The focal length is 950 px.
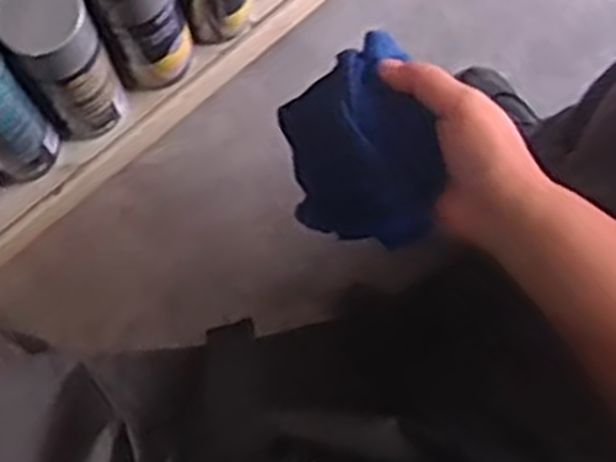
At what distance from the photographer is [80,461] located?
50.3 cm

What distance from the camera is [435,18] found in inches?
40.99

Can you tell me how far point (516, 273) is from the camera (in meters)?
0.51

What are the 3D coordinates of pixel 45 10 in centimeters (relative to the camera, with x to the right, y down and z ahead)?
(-17.9, -15.0, 62.9)

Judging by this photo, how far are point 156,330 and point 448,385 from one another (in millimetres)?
488

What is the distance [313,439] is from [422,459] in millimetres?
56

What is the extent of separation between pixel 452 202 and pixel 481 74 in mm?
477

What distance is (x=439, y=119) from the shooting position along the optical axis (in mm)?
509

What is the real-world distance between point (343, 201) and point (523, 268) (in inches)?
4.40

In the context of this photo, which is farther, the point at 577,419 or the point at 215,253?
the point at 215,253

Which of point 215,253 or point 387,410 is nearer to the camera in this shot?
point 387,410

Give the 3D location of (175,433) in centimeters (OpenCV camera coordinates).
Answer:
(-7.2, 10.9, 52.0)

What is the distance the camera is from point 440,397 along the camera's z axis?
20.29 inches

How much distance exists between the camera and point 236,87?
0.97 m

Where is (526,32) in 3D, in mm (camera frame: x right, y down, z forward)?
(238, -217, 1047)

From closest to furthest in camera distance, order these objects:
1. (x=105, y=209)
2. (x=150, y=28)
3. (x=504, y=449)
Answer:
(x=504, y=449)
(x=150, y=28)
(x=105, y=209)

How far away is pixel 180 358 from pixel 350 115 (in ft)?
0.63

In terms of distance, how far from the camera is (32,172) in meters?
0.79

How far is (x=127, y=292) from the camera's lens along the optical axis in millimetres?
941

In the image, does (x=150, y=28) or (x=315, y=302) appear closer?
(x=150, y=28)

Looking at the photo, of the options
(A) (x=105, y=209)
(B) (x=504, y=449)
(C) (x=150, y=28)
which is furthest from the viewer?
(A) (x=105, y=209)

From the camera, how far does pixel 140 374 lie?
58.5 centimetres

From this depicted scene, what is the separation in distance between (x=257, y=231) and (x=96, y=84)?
272 mm
